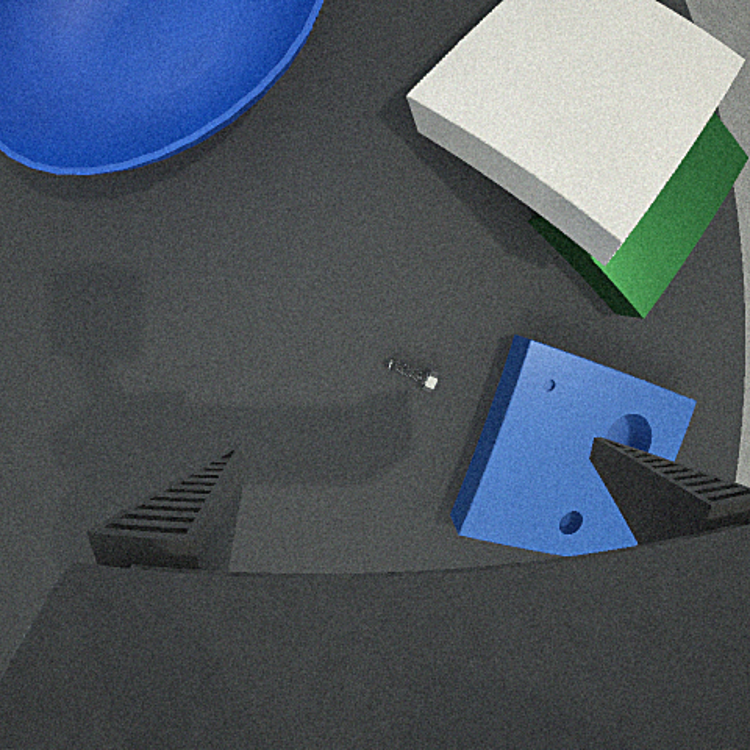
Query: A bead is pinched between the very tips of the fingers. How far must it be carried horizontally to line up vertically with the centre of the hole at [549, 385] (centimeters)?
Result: ~7 cm
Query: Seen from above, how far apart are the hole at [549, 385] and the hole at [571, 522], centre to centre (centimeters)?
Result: ~8 cm
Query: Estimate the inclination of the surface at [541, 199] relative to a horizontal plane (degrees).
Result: ~90°
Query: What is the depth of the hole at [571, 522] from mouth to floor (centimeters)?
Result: ~1 cm
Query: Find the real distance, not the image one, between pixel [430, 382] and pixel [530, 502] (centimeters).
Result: ~8 cm
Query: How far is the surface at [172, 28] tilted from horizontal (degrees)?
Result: ~0°
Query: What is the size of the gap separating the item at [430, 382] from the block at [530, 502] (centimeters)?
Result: ~3 cm
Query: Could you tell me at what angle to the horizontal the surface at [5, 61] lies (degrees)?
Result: ~63°
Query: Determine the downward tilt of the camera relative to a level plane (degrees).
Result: ~79°
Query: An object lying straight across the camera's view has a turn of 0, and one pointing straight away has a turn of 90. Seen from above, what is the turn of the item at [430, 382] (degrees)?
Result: ~24°
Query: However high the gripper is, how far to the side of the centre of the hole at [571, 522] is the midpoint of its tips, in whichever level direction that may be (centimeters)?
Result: ~12 cm
